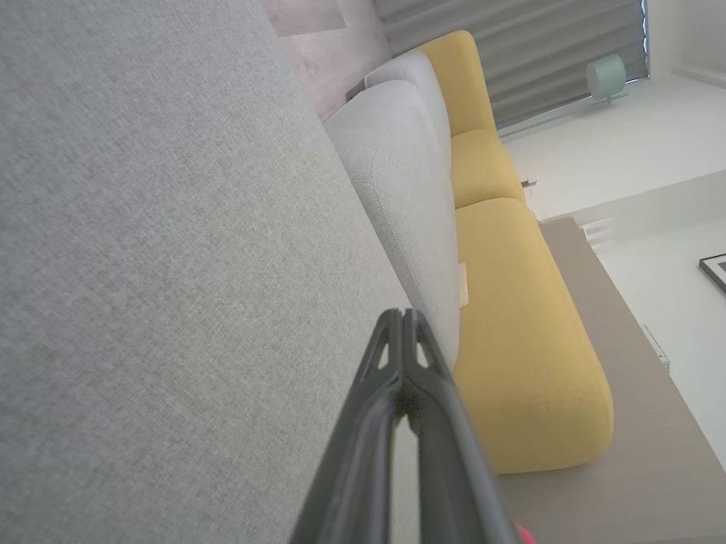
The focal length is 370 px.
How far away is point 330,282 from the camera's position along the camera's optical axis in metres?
0.287

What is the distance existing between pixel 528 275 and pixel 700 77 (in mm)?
2932

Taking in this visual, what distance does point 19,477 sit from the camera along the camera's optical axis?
0.108 m

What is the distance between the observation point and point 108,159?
15.7 centimetres

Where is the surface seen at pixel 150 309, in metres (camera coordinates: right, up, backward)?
(-0.085, -0.015, -0.155)

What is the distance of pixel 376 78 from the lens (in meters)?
1.672

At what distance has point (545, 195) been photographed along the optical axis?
2.130 metres

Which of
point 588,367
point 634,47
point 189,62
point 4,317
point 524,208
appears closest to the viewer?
point 4,317

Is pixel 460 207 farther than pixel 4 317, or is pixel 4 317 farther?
pixel 460 207

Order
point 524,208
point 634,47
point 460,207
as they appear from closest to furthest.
point 524,208 < point 460,207 < point 634,47

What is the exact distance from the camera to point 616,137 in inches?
92.83

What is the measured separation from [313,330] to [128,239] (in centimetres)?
12.2

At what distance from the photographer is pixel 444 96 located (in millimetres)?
2653

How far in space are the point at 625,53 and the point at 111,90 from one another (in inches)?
162.62

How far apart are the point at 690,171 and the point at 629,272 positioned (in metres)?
0.621

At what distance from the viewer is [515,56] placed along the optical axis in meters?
3.174

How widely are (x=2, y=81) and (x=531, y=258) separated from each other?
4.254 feet

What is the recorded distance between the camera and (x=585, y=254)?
5.166 ft

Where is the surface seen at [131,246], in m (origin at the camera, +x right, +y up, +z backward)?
(-0.091, 0.010, -0.155)

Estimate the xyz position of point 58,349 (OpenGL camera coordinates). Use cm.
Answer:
(-9.8, -2.5, -12.5)

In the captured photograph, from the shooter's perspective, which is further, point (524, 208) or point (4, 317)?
point (524, 208)

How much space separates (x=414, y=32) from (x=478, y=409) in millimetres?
3396

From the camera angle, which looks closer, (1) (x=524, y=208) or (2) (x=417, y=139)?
(2) (x=417, y=139)
